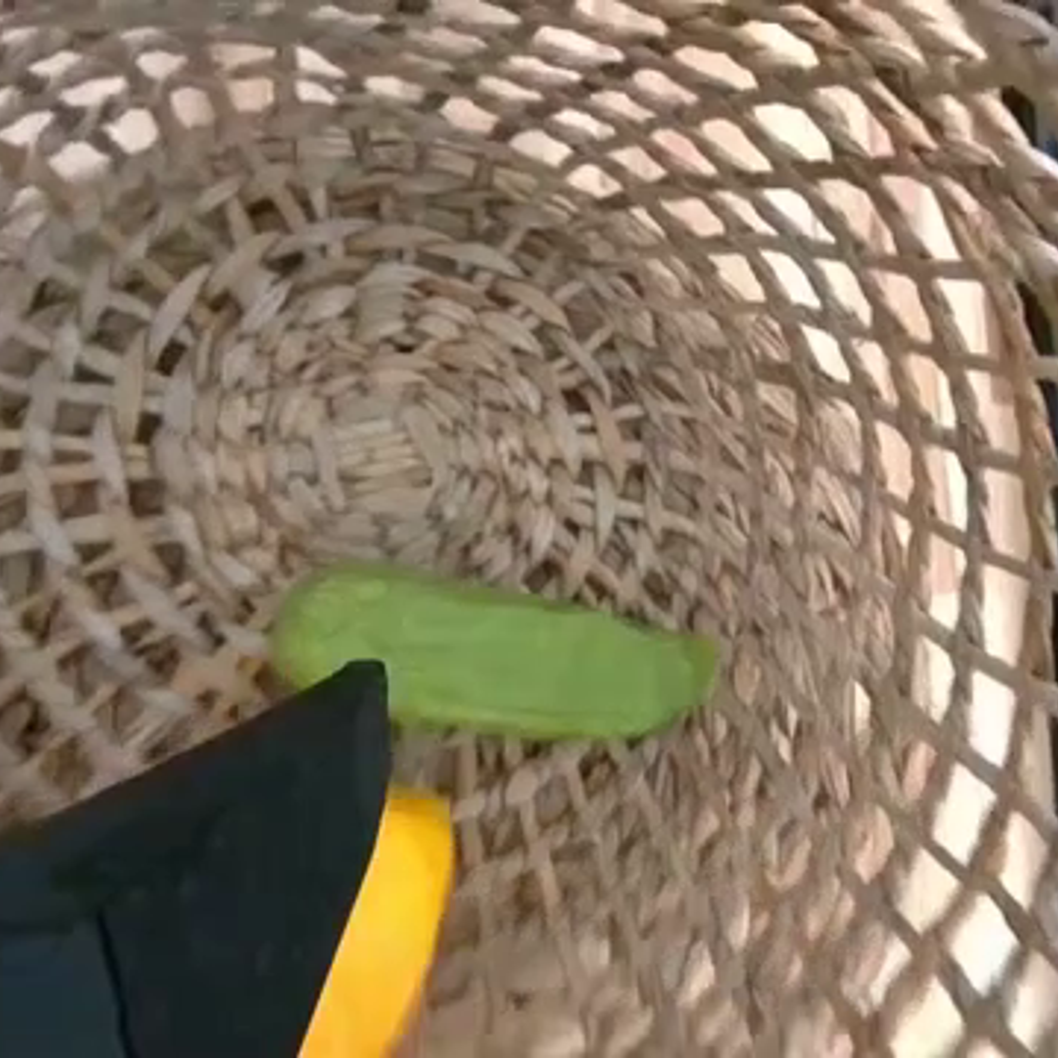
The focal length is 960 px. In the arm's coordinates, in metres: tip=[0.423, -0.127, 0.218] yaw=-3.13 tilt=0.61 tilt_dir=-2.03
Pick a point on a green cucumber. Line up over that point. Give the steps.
Green cucumber: at (492, 653)
Spot straight below the gripper: (512, 705)
Gap right in the picture: about -0.007 m
Gap up in the picture: about 0.014 m
Picture right, in the arm's axes = (cos(yaw), sin(yaw)) = (cos(-3.13), sin(-3.13)) = (-1.000, -0.012)
Picture up, in the arm's axes = (-sin(yaw), cos(yaw)) = (0.012, -1.000)
Move = gap right * picture right + gap up * picture up = -0.007 * (-1.000, -0.012) + 0.014 * (0.012, -1.000) = (0.007, -0.014) m
New position = tip + move = (0.423, -0.127) + (0.007, -0.014) = (0.430, -0.141) m
Length of the move = sqrt(0.007^2 + (-0.014)^2) = 0.016 m
Lined up before moving (within 0.02 m)? 0.016 < 0.02, so yes
